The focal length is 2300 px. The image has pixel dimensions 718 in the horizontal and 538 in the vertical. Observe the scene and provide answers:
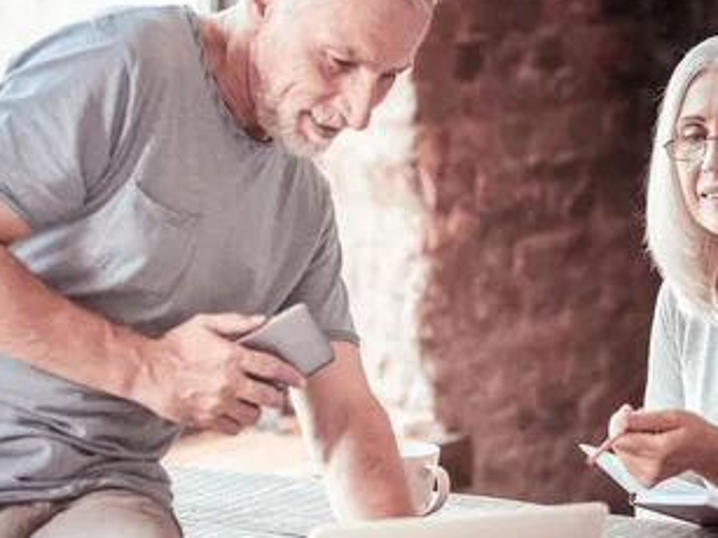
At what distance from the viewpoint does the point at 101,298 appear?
2.53 metres

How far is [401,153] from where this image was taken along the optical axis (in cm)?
473

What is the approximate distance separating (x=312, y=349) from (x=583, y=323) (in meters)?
2.80

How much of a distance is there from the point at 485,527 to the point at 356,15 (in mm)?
611

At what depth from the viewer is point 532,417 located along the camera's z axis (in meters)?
5.04

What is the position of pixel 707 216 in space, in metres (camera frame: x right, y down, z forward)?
(0.47, -0.07, 3.10)

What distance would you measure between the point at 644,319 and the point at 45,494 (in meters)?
3.01

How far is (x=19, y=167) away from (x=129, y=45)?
184 mm

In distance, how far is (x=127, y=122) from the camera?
247cm

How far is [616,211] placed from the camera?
17.1 feet

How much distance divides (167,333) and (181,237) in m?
0.12

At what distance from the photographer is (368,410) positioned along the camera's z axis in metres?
2.75

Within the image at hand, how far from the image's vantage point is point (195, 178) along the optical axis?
2527 mm

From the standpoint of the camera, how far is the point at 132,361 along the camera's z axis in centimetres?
242

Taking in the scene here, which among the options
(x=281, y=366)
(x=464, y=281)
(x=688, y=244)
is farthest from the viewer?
(x=464, y=281)

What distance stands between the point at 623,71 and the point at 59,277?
280 centimetres

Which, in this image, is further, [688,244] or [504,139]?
[504,139]

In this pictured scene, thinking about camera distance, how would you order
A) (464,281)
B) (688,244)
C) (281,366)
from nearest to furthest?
(281,366) → (688,244) → (464,281)

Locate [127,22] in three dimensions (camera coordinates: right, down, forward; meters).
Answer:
(-0.25, -0.27, 2.52)

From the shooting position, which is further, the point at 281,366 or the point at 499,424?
the point at 499,424

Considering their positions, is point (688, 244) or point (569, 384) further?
point (569, 384)

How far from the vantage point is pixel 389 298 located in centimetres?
482

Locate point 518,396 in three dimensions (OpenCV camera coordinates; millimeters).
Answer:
(347, 278, 5005)
